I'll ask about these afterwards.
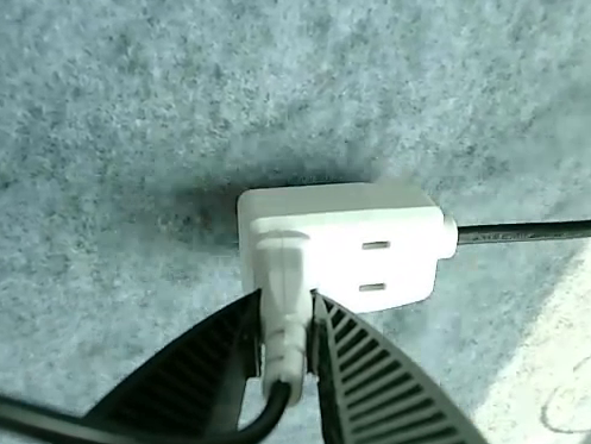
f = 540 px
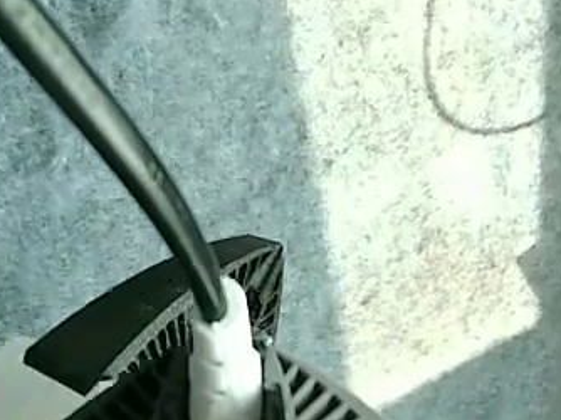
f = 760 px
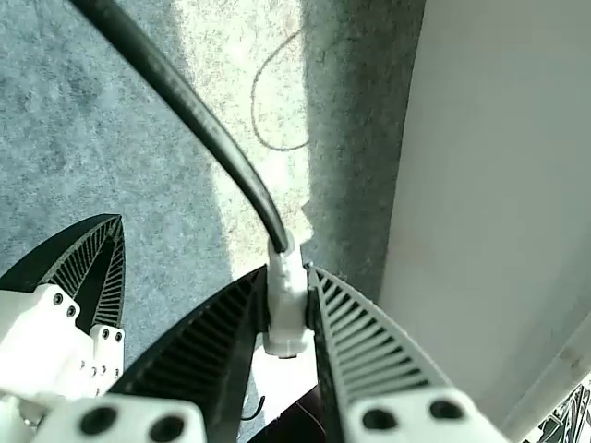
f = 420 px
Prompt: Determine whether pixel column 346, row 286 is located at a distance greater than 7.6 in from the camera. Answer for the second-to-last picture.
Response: Yes.

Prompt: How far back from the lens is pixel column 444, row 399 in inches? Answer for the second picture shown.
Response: Roughly 15.2 in.

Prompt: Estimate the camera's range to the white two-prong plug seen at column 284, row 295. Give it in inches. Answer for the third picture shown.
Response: Roughly 4.6 in.

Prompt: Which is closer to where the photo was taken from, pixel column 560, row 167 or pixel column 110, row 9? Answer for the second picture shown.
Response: Pixel column 110, row 9.

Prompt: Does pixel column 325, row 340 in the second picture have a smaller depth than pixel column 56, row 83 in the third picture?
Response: No.

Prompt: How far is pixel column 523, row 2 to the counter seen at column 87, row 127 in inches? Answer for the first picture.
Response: Roughly 4.3 in.

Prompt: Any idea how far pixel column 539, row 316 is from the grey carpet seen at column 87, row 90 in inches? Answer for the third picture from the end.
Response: Roughly 7.5 in.

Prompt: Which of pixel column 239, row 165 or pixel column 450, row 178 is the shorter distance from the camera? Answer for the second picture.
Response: Pixel column 239, row 165.

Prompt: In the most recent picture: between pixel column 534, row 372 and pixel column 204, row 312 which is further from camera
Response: Pixel column 534, row 372.

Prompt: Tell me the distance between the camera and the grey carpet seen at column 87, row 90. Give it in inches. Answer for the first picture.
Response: Roughly 4.7 in.

